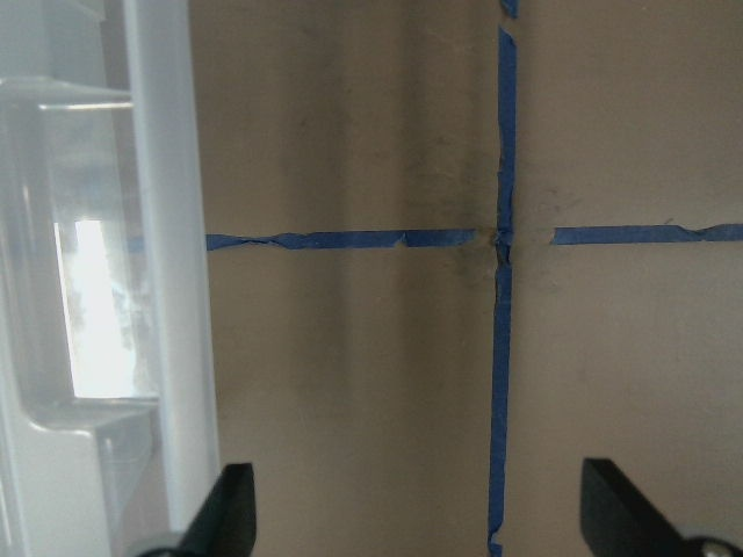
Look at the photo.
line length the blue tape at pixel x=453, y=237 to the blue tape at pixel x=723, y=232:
6.2 inches
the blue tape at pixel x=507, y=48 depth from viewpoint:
11.5 inches
